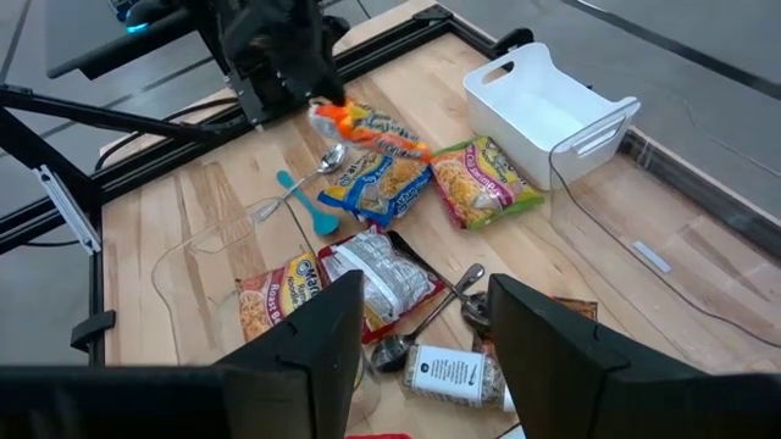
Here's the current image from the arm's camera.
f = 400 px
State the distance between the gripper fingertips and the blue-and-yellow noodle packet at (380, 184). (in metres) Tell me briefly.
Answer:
Close to 0.418 metres.
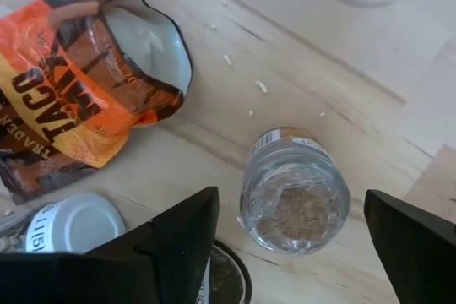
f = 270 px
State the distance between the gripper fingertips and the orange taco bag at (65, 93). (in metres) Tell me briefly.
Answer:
Close to 0.114 metres.
